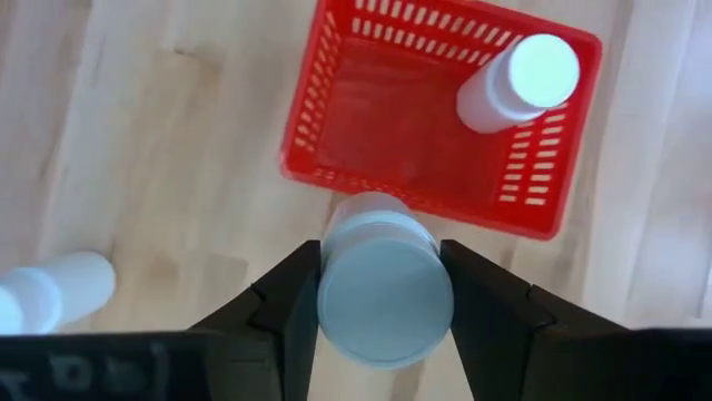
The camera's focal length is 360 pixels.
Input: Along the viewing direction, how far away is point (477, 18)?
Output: Roughly 19.3 cm.
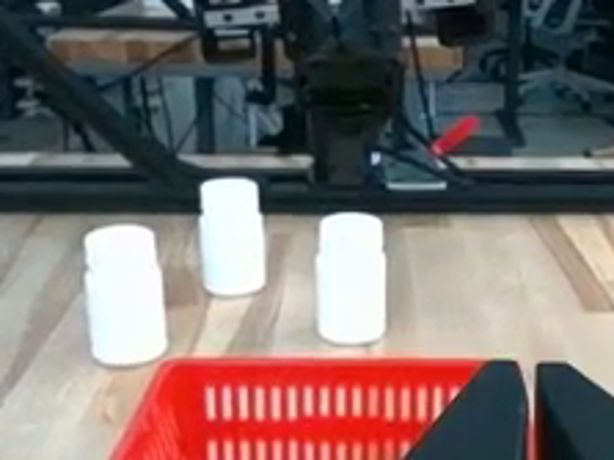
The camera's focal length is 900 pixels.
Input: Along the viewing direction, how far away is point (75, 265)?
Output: Roughly 65.4 cm.
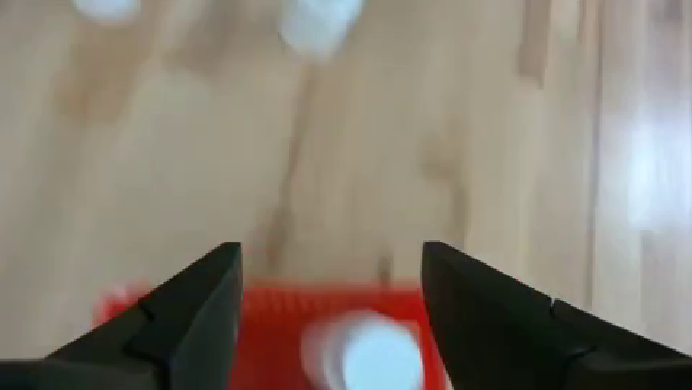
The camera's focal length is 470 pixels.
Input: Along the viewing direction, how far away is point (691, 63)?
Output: Roughly 40.0 cm.
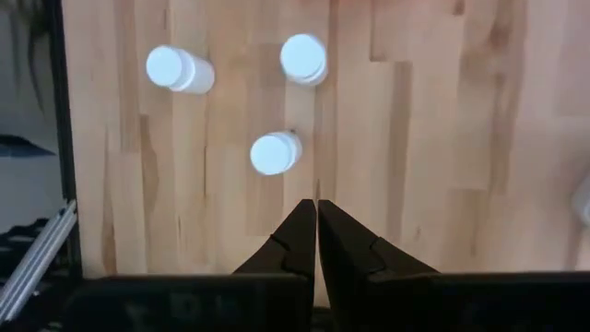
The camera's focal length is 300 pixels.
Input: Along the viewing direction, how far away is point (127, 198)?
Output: Roughly 37.3 cm.
